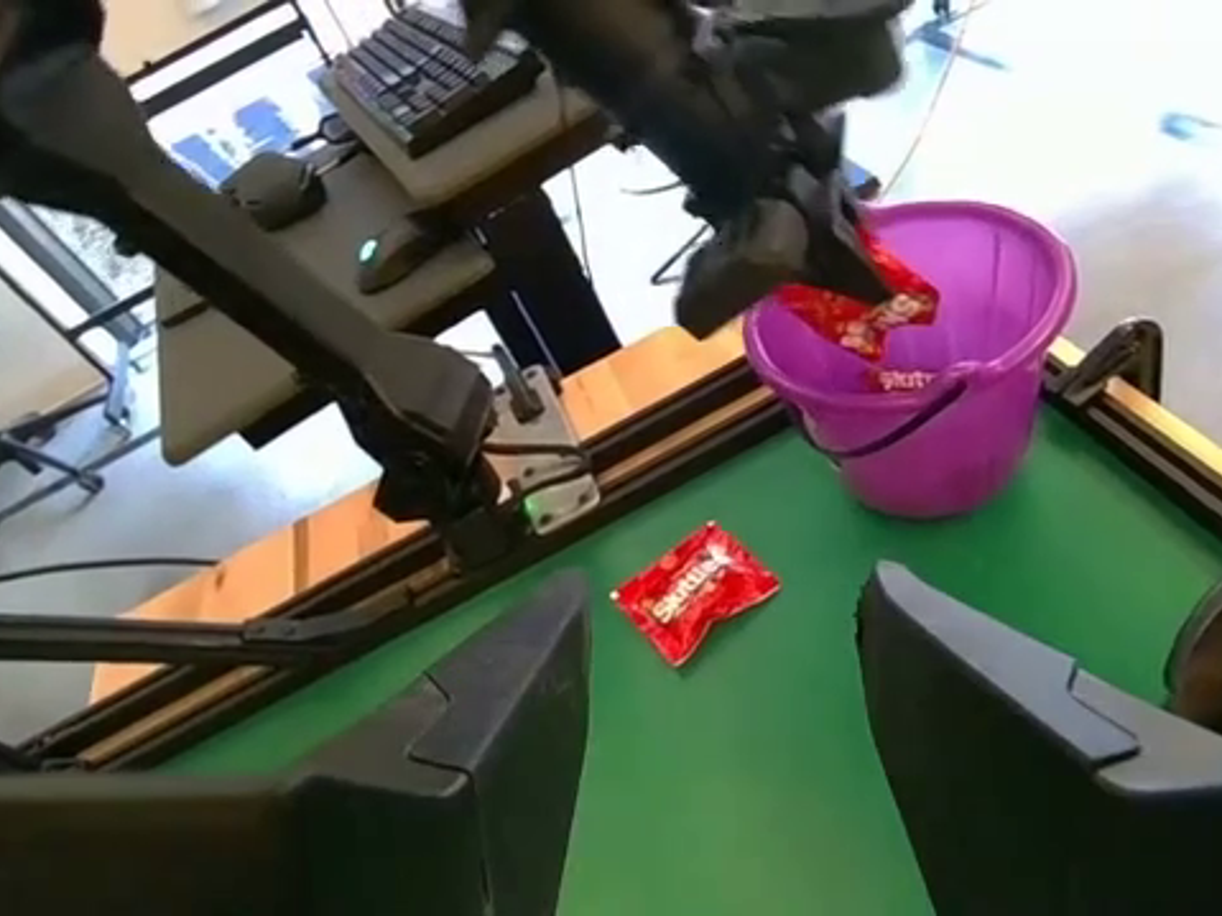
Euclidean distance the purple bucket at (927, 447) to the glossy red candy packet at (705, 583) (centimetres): 16
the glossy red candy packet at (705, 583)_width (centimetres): 8
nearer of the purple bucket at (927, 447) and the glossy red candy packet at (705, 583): purple bucket
